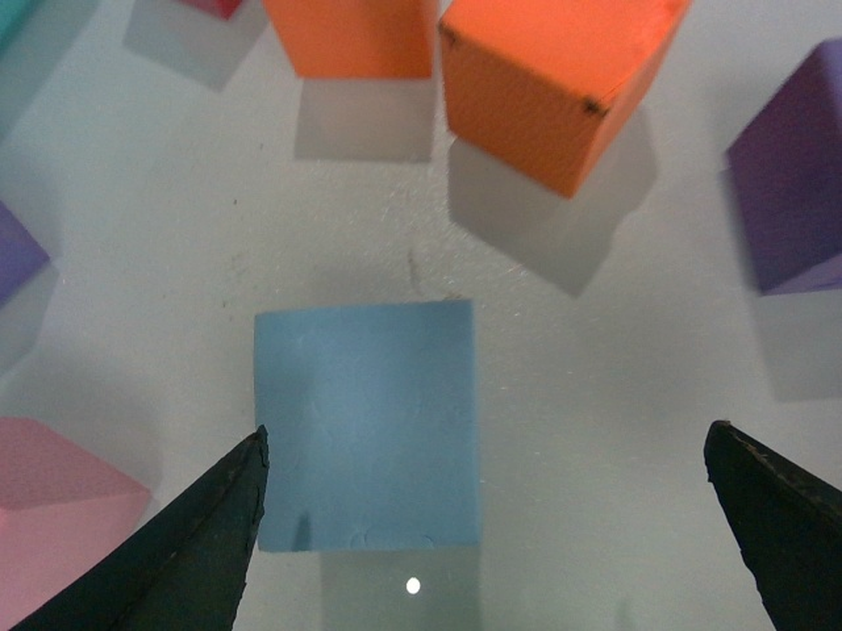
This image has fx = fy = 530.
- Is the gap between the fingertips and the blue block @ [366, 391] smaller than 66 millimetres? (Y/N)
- Y
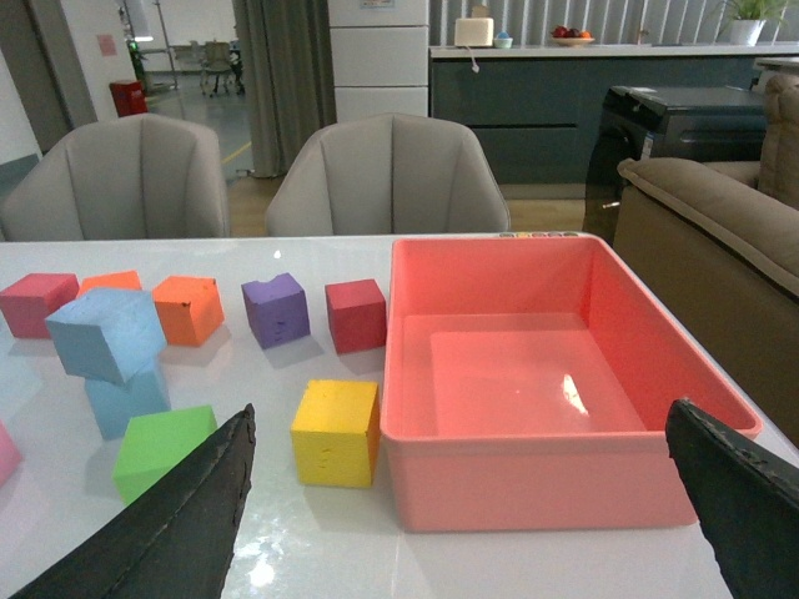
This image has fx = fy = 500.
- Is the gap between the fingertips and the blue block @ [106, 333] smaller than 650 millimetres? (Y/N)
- Y
